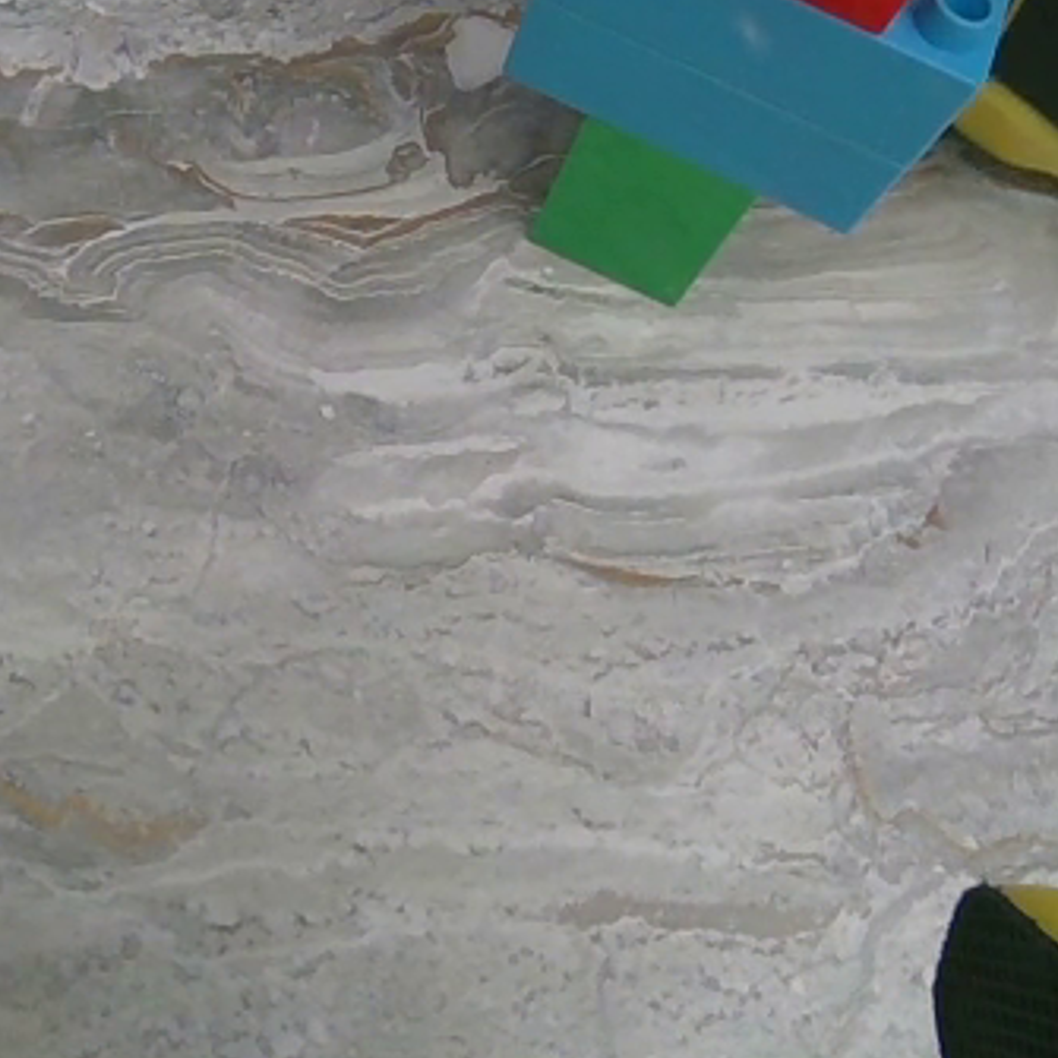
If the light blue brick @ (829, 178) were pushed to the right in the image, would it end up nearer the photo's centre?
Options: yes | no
no
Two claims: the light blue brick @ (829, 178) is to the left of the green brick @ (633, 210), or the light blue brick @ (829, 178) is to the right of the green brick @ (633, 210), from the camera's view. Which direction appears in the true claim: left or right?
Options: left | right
right
